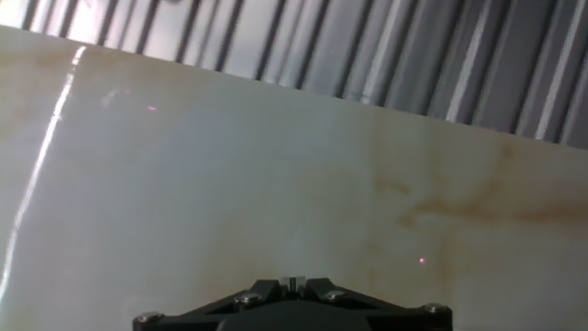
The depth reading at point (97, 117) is 17.3 in.
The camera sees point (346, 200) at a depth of 16.5 in.
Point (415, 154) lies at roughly 16.3 in from the camera.
